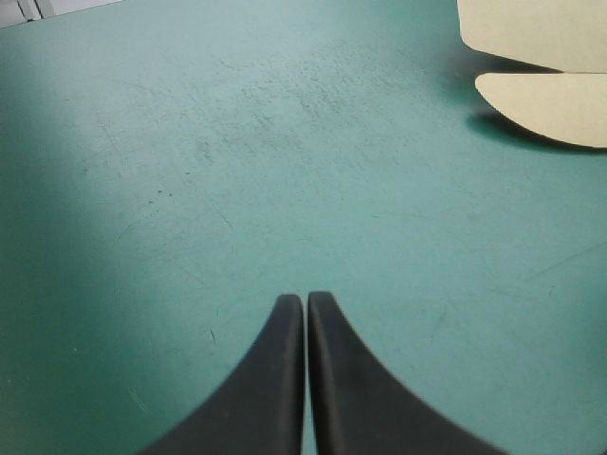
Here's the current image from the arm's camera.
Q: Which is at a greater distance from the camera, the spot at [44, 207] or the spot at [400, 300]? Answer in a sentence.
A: Between the spot at [400, 300] and the spot at [44, 207], the one that lies farther from the camera is the spot at [44, 207].
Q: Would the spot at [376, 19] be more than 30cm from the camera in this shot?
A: Yep.
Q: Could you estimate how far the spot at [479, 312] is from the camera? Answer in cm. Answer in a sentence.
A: The spot at [479, 312] appears at a camera distance of 32.8cm.
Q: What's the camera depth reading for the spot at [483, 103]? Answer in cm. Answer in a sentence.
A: In this image, the depth of the spot at [483, 103] is roughly 50.2cm.
